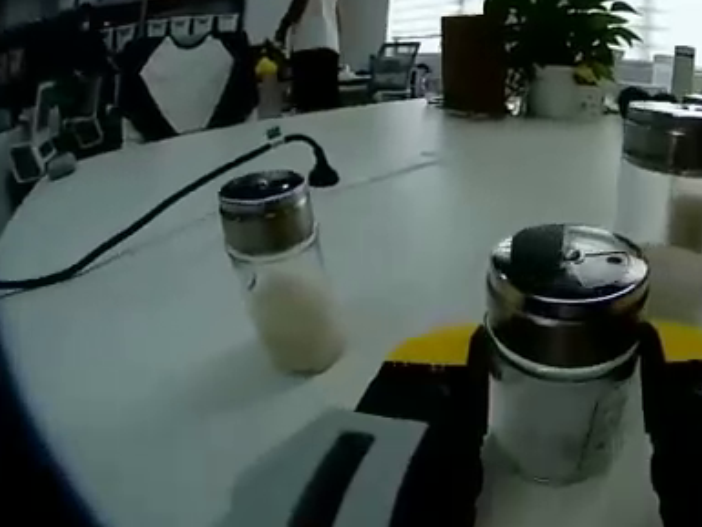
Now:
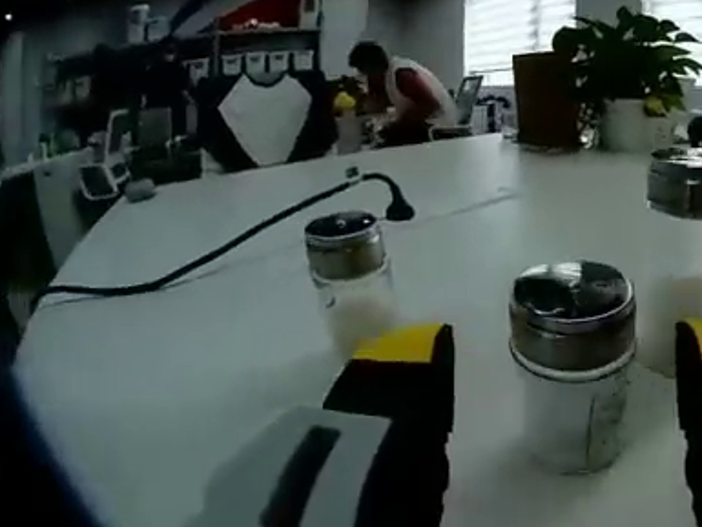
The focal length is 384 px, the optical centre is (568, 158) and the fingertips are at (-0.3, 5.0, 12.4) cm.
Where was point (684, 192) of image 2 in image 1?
[669, 144]
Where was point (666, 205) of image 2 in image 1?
[645, 159]
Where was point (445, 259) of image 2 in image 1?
[374, 230]
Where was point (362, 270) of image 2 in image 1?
[287, 242]
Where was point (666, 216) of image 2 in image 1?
[643, 171]
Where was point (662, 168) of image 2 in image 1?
[643, 117]
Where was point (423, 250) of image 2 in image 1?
[351, 220]
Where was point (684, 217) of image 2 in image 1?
[666, 173]
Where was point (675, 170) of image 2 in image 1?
[659, 119]
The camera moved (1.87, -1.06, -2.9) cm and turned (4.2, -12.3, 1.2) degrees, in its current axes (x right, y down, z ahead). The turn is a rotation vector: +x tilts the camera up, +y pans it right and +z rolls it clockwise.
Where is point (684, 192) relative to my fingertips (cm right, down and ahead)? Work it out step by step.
In image 1: (669, 144)
Lens distortion: small
Corrected for the turn = (669, 144) rotated by (-4.2, 12.3, -1.2) degrees = (764, 169)
Parallax in x = 764 - 684 = 80 px
Pixels from centre = 764 - 568 = 196 px
Depth = (focal length * move right - pixels from centre * move ahead) / parallax = (384 * 1.87 - 196 * (-2.9)) / 80 = (718.08 - (-568.4)) / 80 = 1286.48 / 80 = 16.1 cm
Right of the camera ≈ 5.0 cm
Down from the camera ≈ 1.5 cm
From the fingertips = (right, down, depth) - fingertips = (5.0, 1.5, 16.1) - (-0.3, 5.0, 12.4) = (5.3, -3.5, 3.7) cm
Is that point where the fingertips would close? no
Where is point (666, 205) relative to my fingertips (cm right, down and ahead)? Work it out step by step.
In image 1: (645, 159)
Lens distortion: small
Corrected for the turn = (645, 159) rotated by (-4.2, 12.3, -1.2) degrees = (737, 186)
Parallax in x = 737 - 666 = 71 px
Pixels from centre = 737 - 568 = 169 px
Depth = (focal length * move right - pixels from centre * move ahead) / parallax = (384 * 1.87 - 169 * (-2.9)) / 71 = (718.08 - (-490.1)) / 71 = 1208.18 / 71 = 17.0 cm
Right of the camera = (x - centre x) * depth / focal length = (666 - 568) * 17.0 / 384 = 4.3 cm
Down from the camera = (y - centre y) * depth / focal length = (205 - 158) * 17.0 / 384 = 2.1 cm
From the fingertips = (right, down, depth) - fingertips = (4.3, 2.1, 17.0) - (-0.3, 5.0, 12.4) = (4.6, -2.9, 4.6) cm
Is that point where the fingertips would close? no
